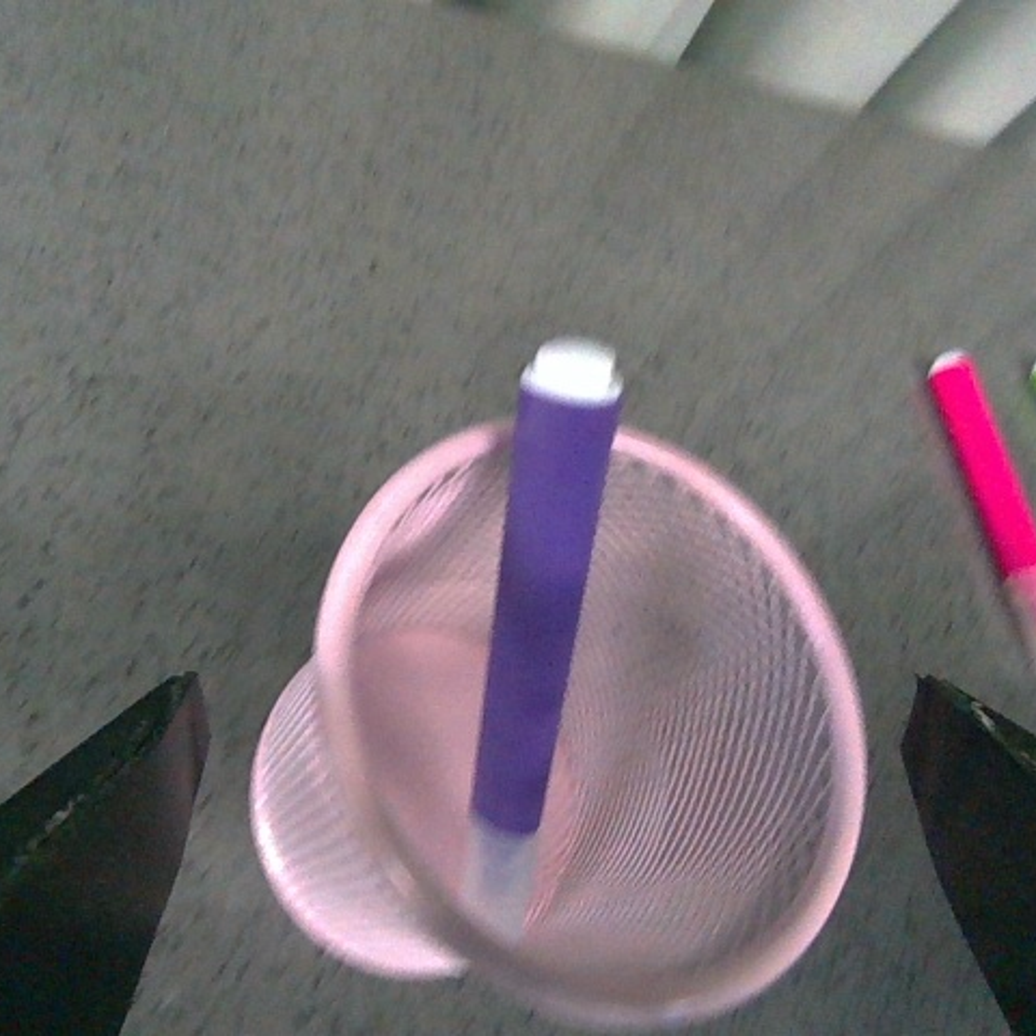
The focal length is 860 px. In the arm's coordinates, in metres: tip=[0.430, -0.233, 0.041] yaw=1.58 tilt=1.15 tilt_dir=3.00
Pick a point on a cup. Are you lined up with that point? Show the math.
Cup: pixel (728, 646)
Going straight down, the gripper lands at: (346, 885)
Offset right in the image ≈ 0.050 m
Offset up in the image ≈ 0.031 m
Image right, in the arm's axes = (cos(yaw), sin(yaw)) = (cos(1.58), sin(1.58)) = (-0.009, 1.000)
Image up, in the arm's axes = (-sin(yaw), cos(yaw)) = (-1.000, -0.009)
Move = offset right · image right + offset up · image up = 0.050 · (-0.009, 1.000) + 0.031 · (-1.000, -0.009) = (-0.031, 0.050) m
Goal = tip + move = (0.430, -0.233) + (-0.031, 0.050) = (0.399, -0.183) m
Length of the move = √((-0.031)² + 0.050²) = 0.059 m
Lined up (within 0.02 m)? 0.059 ≥ 0.02, so no
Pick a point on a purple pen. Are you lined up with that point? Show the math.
Purple pen: pixel (549, 605)
Going straight down, the gripper lands at: (346, 885)
Offset right in the image ≈ 0.010 m
Offset up in the image ≈ 0.026 m
Image right, in the arm's axes = (cos(yaw), sin(yaw)) = (cos(1.58), sin(1.58)) = (-0.009, 1.000)
Image up, in the arm's axes = (-sin(yaw), cos(yaw)) = (-1.000, -0.009)
Move = offset right · image right + offset up · image up = 0.010 · (-0.009, 1.000) + 0.026 · (-1.000, -0.009) = (-0.026, 0.010) m
Goal = tip + move = (0.430, -0.233) + (-0.026, 0.010) = (0.404, -0.223) m
Length of the move = √((-0.026)² + 0.010²) = 0.028 m
Lined up (within 0.02 m)? 0.028 ≥ 0.02, so no
